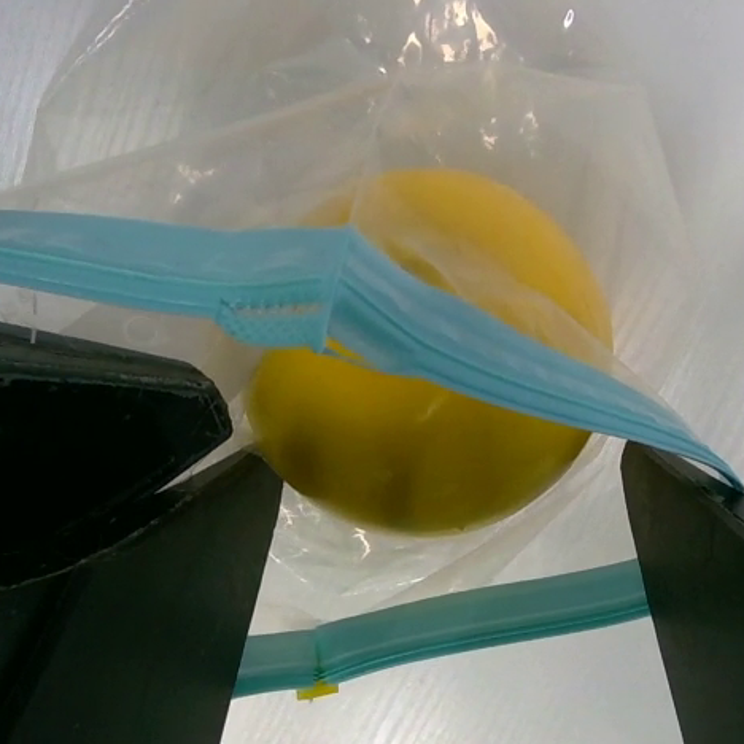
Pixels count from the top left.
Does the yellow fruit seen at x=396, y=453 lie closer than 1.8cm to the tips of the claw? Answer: no
